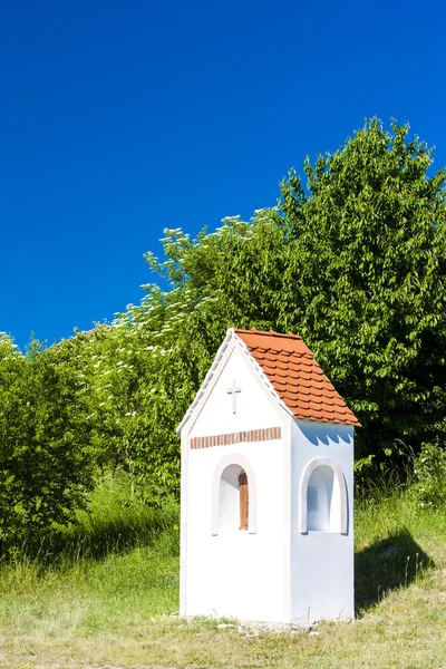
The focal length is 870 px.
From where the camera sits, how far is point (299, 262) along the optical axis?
2170cm

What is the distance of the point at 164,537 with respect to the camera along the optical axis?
22.4 m

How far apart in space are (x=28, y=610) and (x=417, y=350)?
10.8m

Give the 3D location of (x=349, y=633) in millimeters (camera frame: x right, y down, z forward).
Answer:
(1870, 4423, 12805)

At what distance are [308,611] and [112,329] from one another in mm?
29694

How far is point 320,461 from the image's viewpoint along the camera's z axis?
14062 mm

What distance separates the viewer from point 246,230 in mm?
36312

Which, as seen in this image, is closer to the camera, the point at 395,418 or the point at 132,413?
the point at 395,418

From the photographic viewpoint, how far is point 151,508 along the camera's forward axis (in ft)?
83.7

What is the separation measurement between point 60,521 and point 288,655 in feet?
37.5

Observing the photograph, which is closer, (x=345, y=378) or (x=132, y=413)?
(x=345, y=378)

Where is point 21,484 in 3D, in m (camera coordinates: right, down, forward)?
(-4.91, 3.66, 21.14)

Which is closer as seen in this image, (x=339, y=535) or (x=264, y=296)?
(x=339, y=535)

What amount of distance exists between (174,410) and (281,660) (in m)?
10.5

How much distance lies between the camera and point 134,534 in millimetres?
23797

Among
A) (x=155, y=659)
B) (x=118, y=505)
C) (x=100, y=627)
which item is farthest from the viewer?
(x=118, y=505)

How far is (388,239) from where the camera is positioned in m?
21.5

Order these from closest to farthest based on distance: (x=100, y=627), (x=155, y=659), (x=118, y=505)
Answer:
(x=155, y=659)
(x=100, y=627)
(x=118, y=505)

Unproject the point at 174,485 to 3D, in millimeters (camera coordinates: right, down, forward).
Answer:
(-1190, 3707, 21266)

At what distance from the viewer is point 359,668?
10.5m

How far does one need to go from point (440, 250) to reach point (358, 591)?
30.7 feet

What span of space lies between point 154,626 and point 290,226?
1383 centimetres

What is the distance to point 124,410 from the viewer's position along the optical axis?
1249 inches
